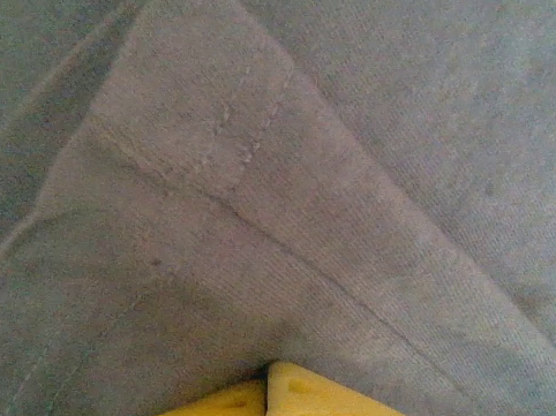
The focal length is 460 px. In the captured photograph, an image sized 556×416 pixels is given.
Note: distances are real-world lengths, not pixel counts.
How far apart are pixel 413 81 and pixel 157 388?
0.244 feet

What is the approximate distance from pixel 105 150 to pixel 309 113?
34 mm

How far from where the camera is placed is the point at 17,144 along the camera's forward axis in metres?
0.068

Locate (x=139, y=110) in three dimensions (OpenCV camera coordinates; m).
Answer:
(-0.022, -0.015, 0.070)

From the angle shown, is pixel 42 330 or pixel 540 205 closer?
pixel 42 330

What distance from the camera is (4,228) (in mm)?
70

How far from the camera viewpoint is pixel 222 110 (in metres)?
0.074

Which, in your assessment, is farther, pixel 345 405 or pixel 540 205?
pixel 540 205

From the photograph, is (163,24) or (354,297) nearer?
(163,24)

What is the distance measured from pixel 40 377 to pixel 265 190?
0.172 feet

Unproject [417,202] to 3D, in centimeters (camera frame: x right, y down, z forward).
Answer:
(2.7, -0.1, 9.0)

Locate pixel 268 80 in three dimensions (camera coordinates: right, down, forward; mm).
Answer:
(-2, -21, 75)

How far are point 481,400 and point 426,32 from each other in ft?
0.279

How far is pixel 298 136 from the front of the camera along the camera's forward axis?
0.259ft

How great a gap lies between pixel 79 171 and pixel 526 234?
0.298ft

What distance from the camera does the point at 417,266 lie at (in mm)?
93

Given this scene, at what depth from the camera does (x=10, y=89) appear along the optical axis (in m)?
0.066

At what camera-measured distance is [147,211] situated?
7.5cm

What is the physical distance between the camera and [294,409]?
70mm

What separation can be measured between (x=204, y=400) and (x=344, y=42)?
6.7 centimetres

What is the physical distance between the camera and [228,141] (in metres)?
0.076
